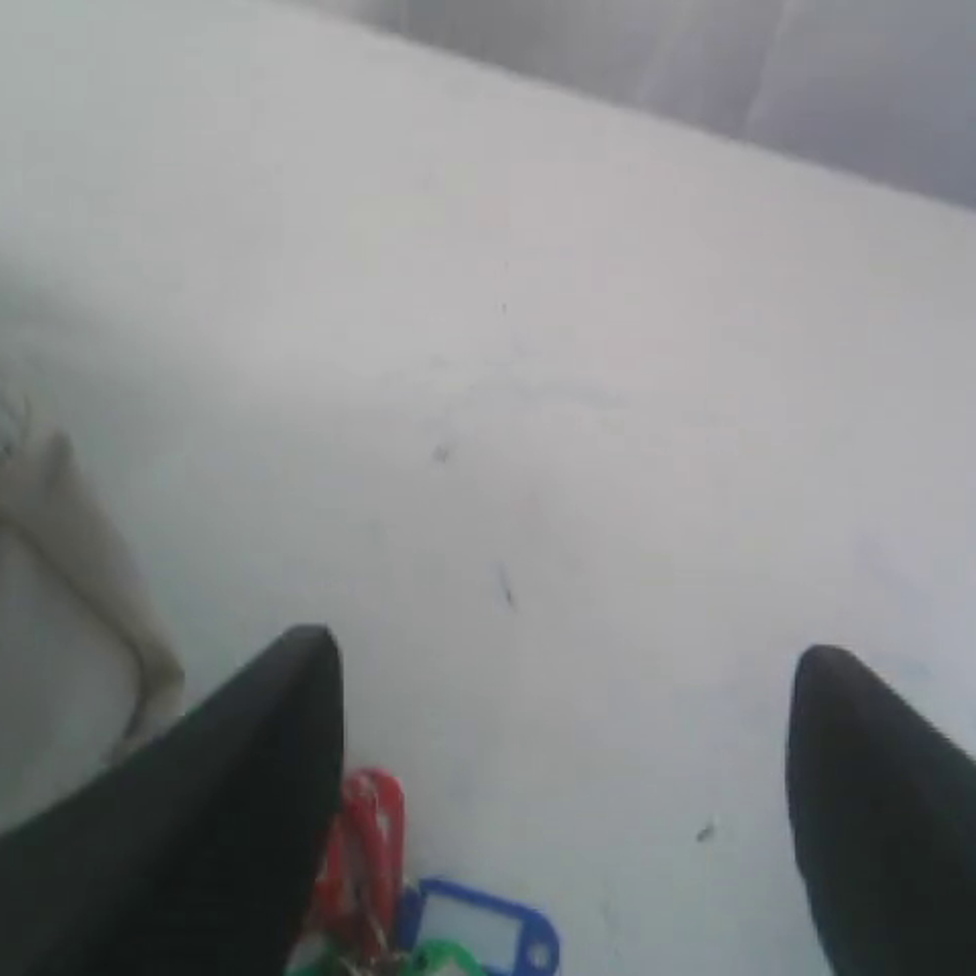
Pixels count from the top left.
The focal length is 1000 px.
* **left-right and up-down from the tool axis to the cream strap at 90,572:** Left: 130 millimeters / down: 58 millimeters
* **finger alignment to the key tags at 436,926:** Left: 37 millimeters / down: 157 millimeters
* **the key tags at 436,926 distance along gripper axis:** 121 millimeters
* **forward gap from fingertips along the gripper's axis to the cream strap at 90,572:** 148 millimeters
